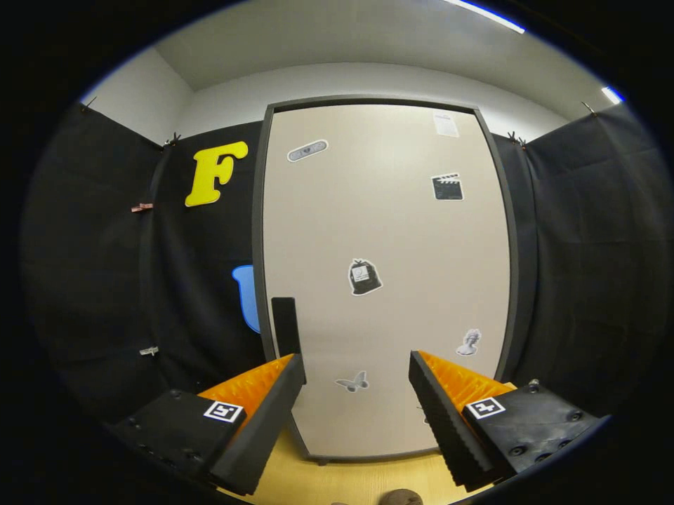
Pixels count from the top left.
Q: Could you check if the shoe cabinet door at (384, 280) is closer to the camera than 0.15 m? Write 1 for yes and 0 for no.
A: 0
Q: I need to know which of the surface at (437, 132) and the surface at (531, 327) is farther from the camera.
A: the surface at (531, 327)
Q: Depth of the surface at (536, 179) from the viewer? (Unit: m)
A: 0.787 m
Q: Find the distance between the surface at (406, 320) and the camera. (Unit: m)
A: 0.276 m
